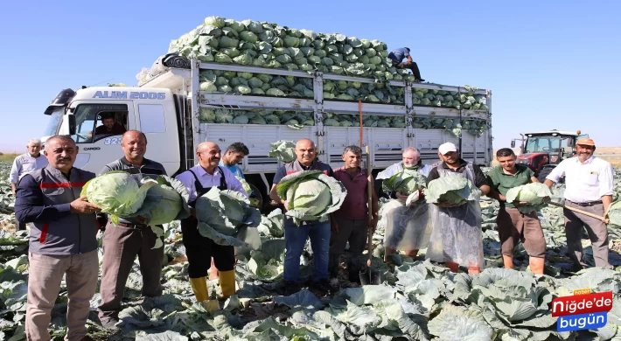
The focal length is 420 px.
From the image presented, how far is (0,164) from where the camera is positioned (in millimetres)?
33438

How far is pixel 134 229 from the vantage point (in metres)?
3.77

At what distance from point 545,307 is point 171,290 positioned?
379cm

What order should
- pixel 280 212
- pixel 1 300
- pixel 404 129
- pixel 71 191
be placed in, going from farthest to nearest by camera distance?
pixel 404 129
pixel 280 212
pixel 1 300
pixel 71 191

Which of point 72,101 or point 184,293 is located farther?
point 72,101

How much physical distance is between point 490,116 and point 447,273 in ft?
30.2

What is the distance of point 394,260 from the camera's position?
5.71 metres

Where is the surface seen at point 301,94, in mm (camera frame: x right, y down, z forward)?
(-200, -1645, 9195)

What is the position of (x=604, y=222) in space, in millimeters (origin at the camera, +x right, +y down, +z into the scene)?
(3648, 645, 5242)

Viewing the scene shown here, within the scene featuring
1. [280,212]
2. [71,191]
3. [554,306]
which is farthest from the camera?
[280,212]

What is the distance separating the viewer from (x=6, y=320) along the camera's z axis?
150 inches

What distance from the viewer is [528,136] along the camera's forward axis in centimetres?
1683

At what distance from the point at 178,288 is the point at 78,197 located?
6.20 feet

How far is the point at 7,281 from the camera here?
4.41 metres

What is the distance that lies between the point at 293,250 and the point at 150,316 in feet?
5.11

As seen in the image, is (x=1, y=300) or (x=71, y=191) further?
(x=1, y=300)

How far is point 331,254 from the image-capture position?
511cm

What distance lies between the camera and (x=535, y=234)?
17.0 feet

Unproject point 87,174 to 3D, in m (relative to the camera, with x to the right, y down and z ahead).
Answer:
(-1.84, 0.03, 3.49)

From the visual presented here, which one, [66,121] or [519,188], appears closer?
[519,188]

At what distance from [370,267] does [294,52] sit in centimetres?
595

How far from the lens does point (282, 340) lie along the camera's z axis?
325 cm

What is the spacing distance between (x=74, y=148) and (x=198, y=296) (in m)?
1.80
